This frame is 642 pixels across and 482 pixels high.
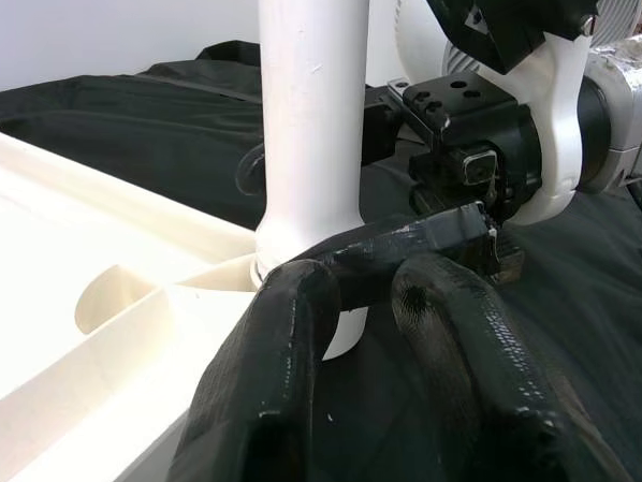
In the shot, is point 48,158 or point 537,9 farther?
point 48,158

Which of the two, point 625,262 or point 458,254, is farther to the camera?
point 625,262

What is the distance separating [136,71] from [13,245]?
436 millimetres

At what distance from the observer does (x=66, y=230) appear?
238mm

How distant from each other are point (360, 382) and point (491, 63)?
129mm

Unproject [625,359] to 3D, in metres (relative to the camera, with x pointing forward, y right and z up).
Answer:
(0.203, 0.145, -0.056)

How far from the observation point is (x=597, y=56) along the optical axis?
0.148 meters

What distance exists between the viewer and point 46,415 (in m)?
0.130

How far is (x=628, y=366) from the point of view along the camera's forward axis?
20.0cm

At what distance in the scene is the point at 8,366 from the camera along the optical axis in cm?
16.1

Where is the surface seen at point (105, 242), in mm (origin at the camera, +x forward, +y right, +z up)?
(230, -113, 0)

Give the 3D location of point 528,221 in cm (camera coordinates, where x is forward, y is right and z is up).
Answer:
(16.5, 8.0, 0.8)

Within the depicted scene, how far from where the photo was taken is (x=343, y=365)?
0.186 m

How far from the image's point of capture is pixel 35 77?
0.495 metres

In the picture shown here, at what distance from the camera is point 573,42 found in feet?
0.408

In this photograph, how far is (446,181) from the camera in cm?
15.9

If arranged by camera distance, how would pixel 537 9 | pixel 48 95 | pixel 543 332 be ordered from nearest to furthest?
1. pixel 537 9
2. pixel 543 332
3. pixel 48 95

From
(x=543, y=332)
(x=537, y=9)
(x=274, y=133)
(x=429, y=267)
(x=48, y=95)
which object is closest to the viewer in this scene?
(x=429, y=267)

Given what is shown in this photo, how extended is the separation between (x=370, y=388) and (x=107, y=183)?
0.184m

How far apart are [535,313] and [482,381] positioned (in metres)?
0.189

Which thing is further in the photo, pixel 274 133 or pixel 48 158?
pixel 48 158

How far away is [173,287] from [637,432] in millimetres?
196

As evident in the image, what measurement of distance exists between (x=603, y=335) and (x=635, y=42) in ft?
0.449
